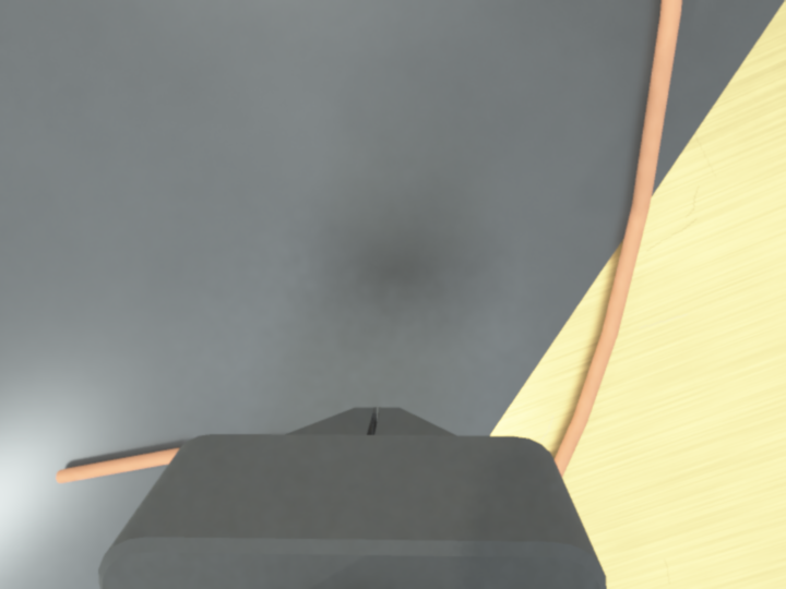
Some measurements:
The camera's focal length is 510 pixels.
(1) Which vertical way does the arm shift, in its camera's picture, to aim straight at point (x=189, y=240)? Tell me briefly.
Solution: Up from the camera's view.
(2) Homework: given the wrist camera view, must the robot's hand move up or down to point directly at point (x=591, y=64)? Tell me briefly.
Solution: Should be up.
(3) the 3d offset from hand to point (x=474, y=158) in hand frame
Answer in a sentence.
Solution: It needs 3.7 centimetres to the right, 8.3 centimetres up and 6.3 centimetres forward.
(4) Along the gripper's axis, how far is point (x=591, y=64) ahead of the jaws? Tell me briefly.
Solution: 6.3 centimetres from the fingertips.
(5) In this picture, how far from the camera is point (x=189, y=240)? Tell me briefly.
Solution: Looks like 22.6 centimetres.
